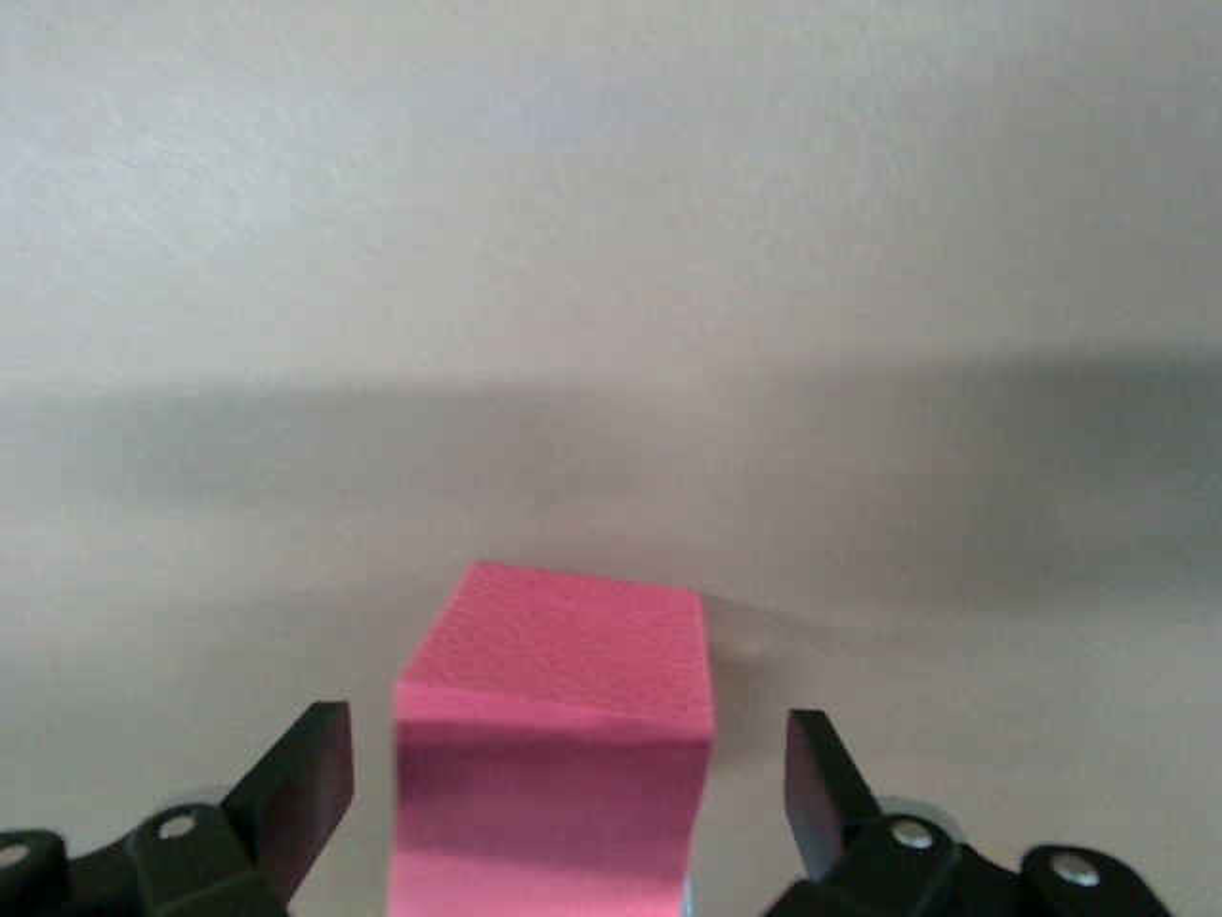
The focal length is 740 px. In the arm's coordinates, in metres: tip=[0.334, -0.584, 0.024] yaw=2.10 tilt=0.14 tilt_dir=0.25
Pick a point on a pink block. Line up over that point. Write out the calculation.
Pink block: at (554, 702)
Where the gripper would land: (570, 746)
Gap right in the picture ≈ 0.001 m
Gap up in the picture ≈ 0.025 m
Picture right, in the arm's axes = (cos(yaw), sin(yaw)) = (cos(2.10), sin(2.10)) = (-0.505, 0.863)
Picture up, in the arm's axes = (-sin(yaw), cos(yaw)) = (-0.863, -0.505)
Move = gap right · picture right + gap up · picture up = 0.001 · (-0.505, 0.863) + 0.025 · (-0.863, -0.505) = (-0.022, -0.012) m
Goal = tip + move = (0.334, -0.584) + (-0.022, -0.012) = (0.312, -0.596) m
Distance to move = √((-0.022)² + (-0.012)²) = 0.025 m
Lined up already (within 0.02 m)? 0.025 ≥ 0.02, so no
